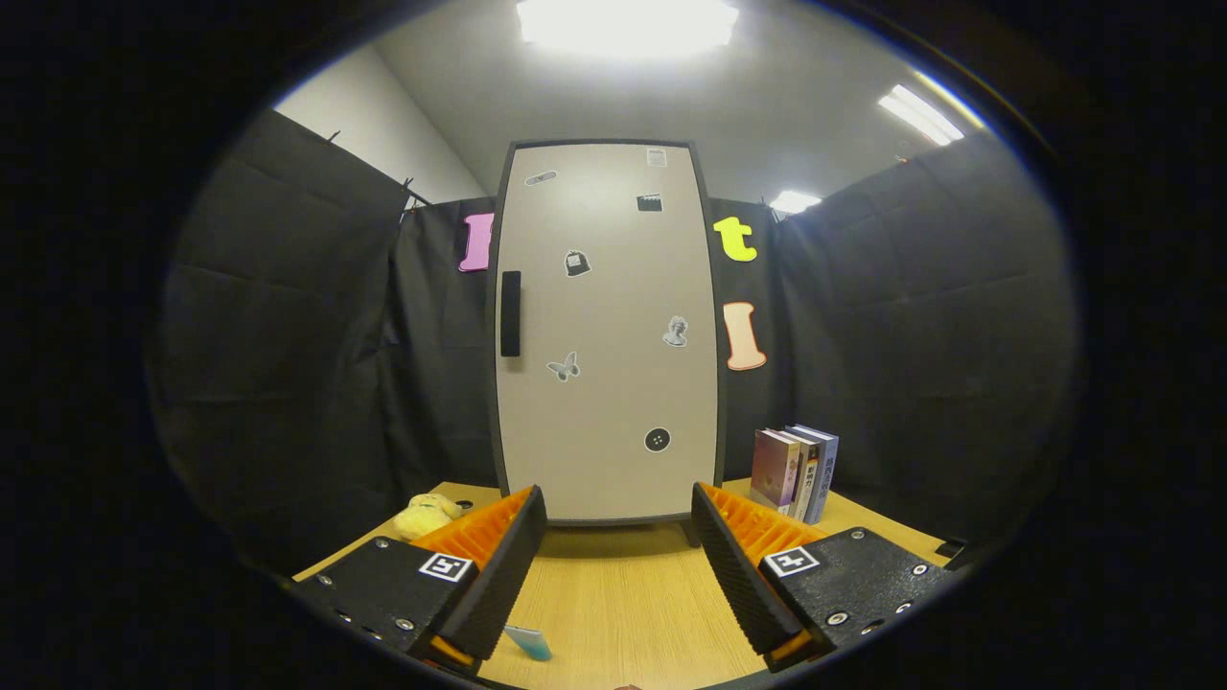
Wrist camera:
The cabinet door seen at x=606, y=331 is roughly 34.2 cm across.
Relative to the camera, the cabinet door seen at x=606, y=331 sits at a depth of 47.0 cm.
